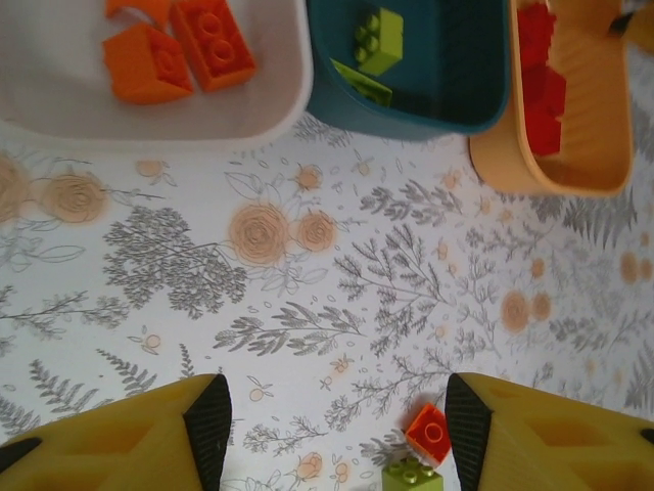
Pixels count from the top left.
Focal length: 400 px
With pixel x increasing to the right, is the white tub at x=59, y=106's x-coordinate minus the image centre's x positive or negative?
(A) negative
(B) positive
Answer: A
If this photo were mirrored top-to-bottom, would the orange lego at x=205, y=28 appear on the left or right of the small lime green brick at x=405, y=475?
(A) right
(B) left
Answer: B
Would pushing the orange lego at x=205, y=28 away from the small lime green brick at x=405, y=475 send it rightward in this image?
(A) no
(B) yes
Answer: A
Trimming the picture strip by strip from its top, does the orange lego at x=205, y=28 survive longer than the small lime green brick at x=405, y=475?
(A) no
(B) yes
Answer: A
